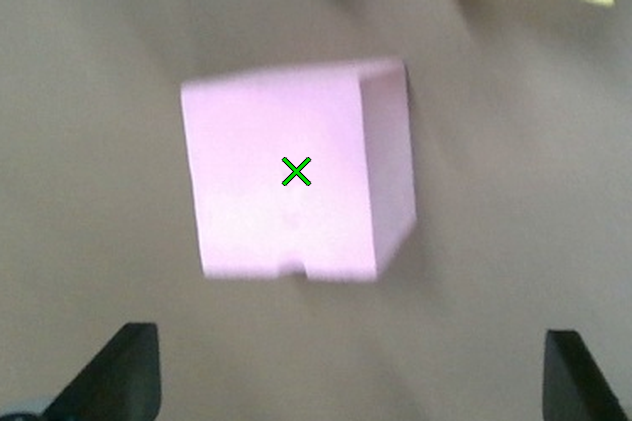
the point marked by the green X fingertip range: 6.1 cm
